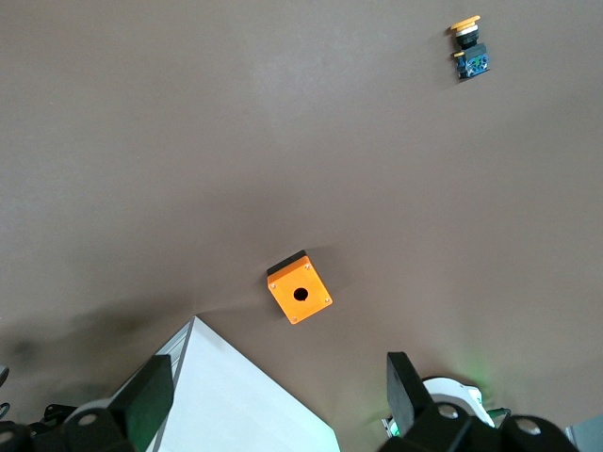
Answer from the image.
Query: Between the spot at pixel (x=68, y=107) and the spot at pixel (x=60, y=342), how far is it (cm)?
Result: 36.6 cm
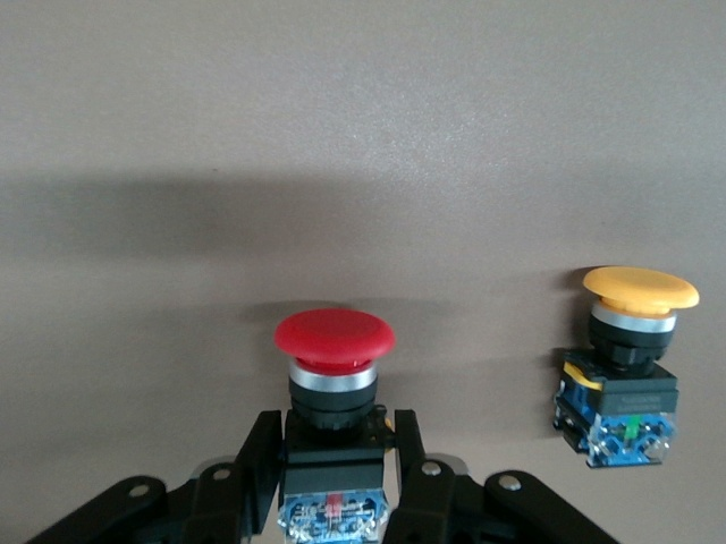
Query: Between the spot at pixel (x=553, y=263) and the spot at pixel (x=334, y=269), how far is it (cm)?
Result: 8.9 cm
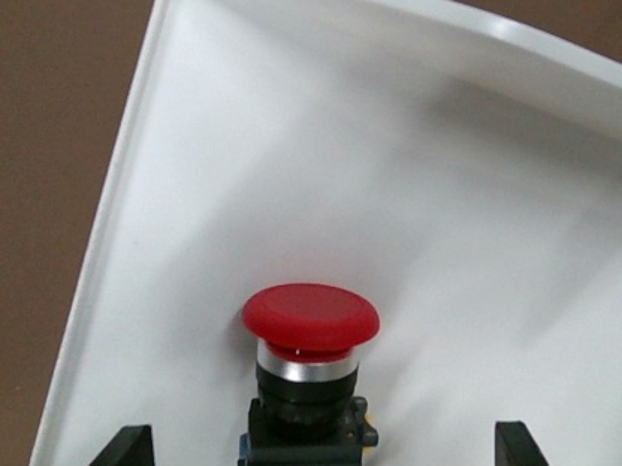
Query: Between the spot at pixel (x=470, y=350) and the spot at pixel (x=519, y=393), how far is it (cm)?
Result: 2.6 cm
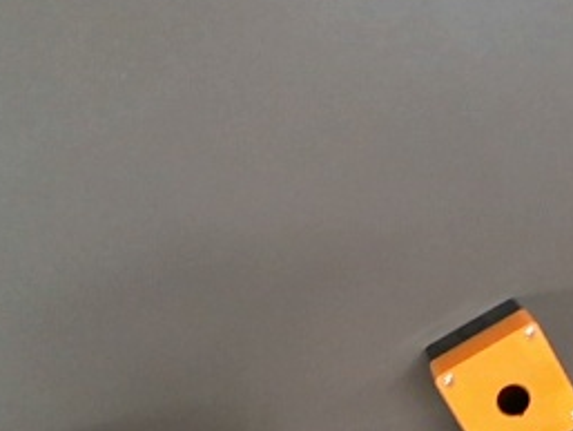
Query: Between the spot at pixel (x=469, y=226) and the spot at pixel (x=386, y=307), how far is it (cm)?
Result: 7.6 cm
